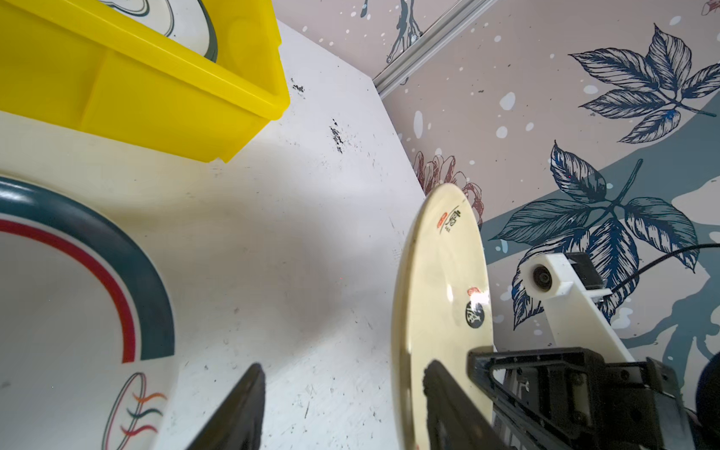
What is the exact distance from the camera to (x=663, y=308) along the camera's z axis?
0.530 meters

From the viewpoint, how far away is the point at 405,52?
71.7cm

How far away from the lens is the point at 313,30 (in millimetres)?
544

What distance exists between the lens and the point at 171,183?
22.0 centimetres

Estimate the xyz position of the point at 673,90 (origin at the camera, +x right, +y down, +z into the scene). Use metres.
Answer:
(0.516, -0.209, 0.494)

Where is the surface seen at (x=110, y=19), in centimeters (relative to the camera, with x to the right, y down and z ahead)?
(-11.8, -9.1, 12.5)

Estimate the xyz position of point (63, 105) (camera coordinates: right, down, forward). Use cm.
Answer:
(-17.9, -6.8, 16.0)

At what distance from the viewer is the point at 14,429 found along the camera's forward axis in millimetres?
122

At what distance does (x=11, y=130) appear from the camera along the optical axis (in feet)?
0.510

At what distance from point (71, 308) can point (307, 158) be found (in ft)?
0.899

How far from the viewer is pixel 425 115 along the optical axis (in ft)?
2.398

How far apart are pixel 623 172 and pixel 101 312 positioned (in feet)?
2.421

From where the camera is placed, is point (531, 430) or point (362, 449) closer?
point (531, 430)

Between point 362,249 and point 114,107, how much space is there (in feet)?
0.954

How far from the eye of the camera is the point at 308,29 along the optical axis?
537 millimetres

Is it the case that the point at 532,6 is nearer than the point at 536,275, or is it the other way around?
the point at 536,275

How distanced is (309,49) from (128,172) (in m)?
0.422

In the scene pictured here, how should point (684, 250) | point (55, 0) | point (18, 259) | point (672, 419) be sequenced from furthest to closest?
point (684, 250) > point (672, 419) > point (18, 259) > point (55, 0)

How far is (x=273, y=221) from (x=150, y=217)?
11.0 cm

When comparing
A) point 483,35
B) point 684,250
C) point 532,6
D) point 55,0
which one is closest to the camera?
point 55,0

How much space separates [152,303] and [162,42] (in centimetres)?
13.9

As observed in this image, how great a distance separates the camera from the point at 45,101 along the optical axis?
15.5 cm
